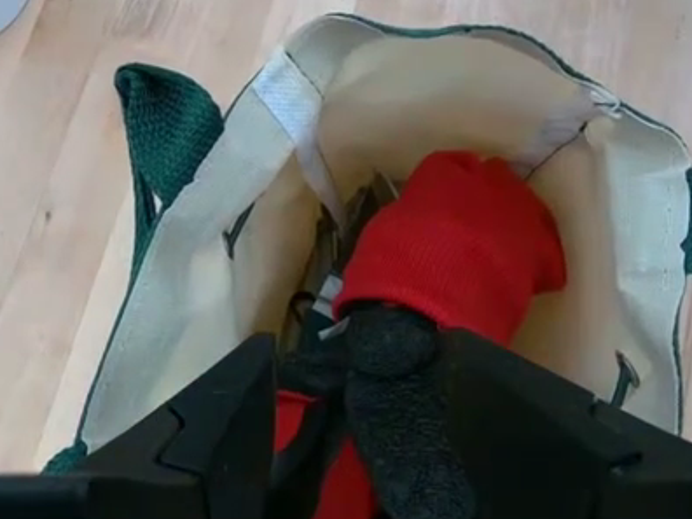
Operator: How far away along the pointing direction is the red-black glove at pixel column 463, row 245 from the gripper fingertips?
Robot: ~4.2 cm
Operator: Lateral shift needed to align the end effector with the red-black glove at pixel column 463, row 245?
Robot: Right by 3.2 cm
